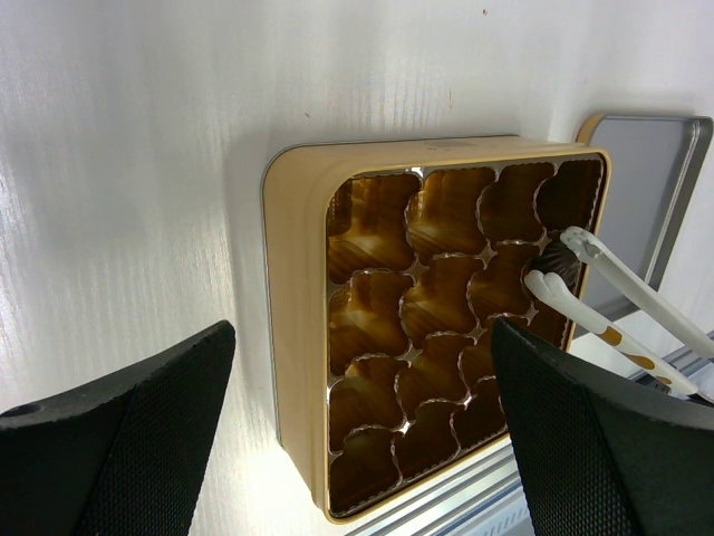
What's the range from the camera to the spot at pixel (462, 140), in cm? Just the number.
23.6
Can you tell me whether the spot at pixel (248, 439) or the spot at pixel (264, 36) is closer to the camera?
spot at pixel (264, 36)
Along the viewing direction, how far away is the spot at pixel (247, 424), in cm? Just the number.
23.8
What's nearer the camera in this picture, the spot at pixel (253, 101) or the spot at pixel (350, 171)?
spot at pixel (350, 171)
